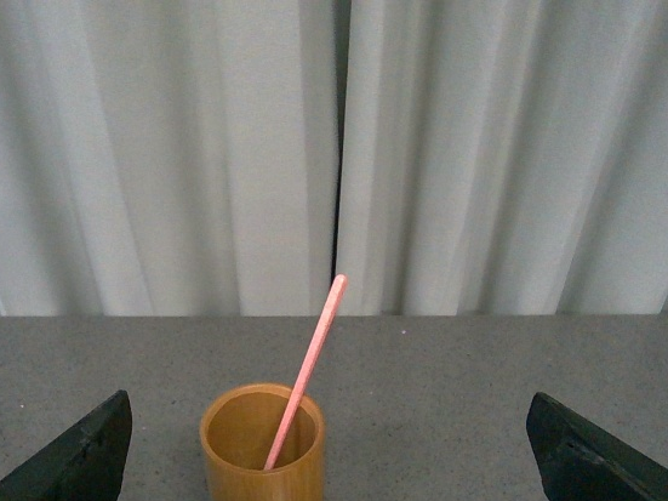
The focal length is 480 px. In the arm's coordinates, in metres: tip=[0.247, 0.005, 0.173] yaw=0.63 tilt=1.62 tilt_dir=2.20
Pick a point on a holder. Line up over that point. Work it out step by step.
Holder: at (263, 485)
Spot straight below the gripper: below the image
Offset right in the image ≈ -0.023 m
Offset up in the image ≈ 0.122 m
Image right, in the arm's axes = (cos(yaw), sin(yaw)) = (cos(0.63), sin(0.63)) = (0.808, 0.589)
Image up, in the arm's axes = (-sin(yaw), cos(yaw)) = (-0.589, 0.808)
Move = offset right · image right + offset up · image up = -0.023 · (0.808, 0.589) + 0.122 · (-0.589, 0.808) = (-0.090, 0.085) m
Goal = tip + move = (0.247, 0.005) + (-0.090, 0.085) = (0.157, 0.090) m
Length of the move = √((-0.090)² + 0.085²) = 0.124 m
Lined up to begin with (within 0.02 m)? 0.124 ≥ 0.02, so no
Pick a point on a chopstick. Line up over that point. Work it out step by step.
Chopstick: at (308, 370)
Spot straight below the gripper: below the image
Offset right in the image ≈ 0.007 m
Offset up in the image ≈ 0.186 m
Image right, in the arm's axes = (cos(yaw), sin(yaw)) = (cos(0.63), sin(0.63)) = (0.808, 0.589)
Image up, in the arm's axes = (-sin(yaw), cos(yaw)) = (-0.589, 0.808)
Move = offset right · image right + offset up · image up = 0.007 · (0.808, 0.589) + 0.186 · (-0.589, 0.808) = (-0.104, 0.154) m
Goal = tip + move = (0.247, 0.005) + (-0.104, 0.154) = (0.143, 0.159) m
Length of the move = √((-0.104)² + 0.154²) = 0.186 m
Lined up to begin with (within 0.02 m)? 0.186 ≥ 0.02, so no
